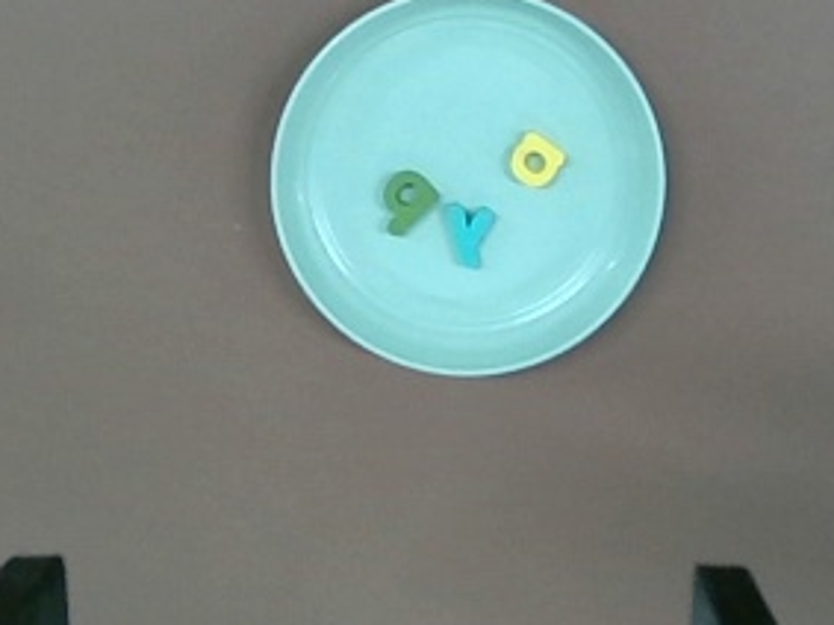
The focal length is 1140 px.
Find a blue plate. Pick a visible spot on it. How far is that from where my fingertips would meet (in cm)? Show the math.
Where the fingertips would meet: pixel (389, 597), depth: about 16.4 cm
Blue plate: pixel (428, 86), depth: about 58.5 cm
Ahead = object depth - fingertip depth = 58.5 - 16.4 = 42.1 cm
Right of the fingertips: about -0.7 cm
Down from the fingertips: about -10.8 cm
Distance = sqrt(ahead^2 + right^2 + down^2) = sqrt(42.1^2 + (-0.7)^2 + (-10.8)^2) = 43.5 cm
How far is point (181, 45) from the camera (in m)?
0.591
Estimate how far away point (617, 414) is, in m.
0.616
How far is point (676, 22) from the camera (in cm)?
58.5
